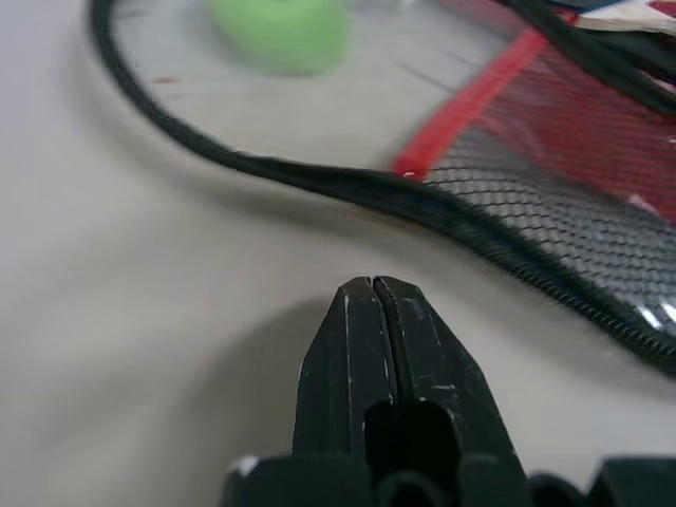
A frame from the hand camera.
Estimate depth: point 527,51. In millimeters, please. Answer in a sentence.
In this image, the depth of point 527,51 is roughly 177 mm.
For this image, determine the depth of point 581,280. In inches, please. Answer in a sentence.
Measured from the camera, point 581,280 is 4.3 in away.
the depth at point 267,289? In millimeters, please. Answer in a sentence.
Along the camera's viewing axis, point 267,289 is 111 mm out.
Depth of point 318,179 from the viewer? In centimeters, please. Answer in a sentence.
The distance from the camera to point 318,179 is 11.8 cm.
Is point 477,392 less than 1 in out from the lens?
no
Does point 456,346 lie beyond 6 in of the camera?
no
